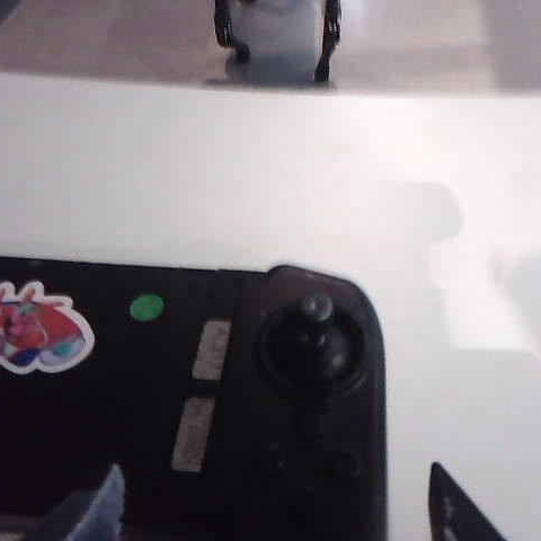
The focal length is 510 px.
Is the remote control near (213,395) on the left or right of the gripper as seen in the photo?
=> left
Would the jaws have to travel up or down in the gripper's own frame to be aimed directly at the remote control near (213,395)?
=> down
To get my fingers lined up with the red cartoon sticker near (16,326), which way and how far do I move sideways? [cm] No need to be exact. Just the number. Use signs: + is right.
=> -8
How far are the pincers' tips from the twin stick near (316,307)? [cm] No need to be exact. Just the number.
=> 6
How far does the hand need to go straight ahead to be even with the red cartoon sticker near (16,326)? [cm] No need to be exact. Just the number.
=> 6
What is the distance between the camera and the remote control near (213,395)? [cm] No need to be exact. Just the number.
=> 14
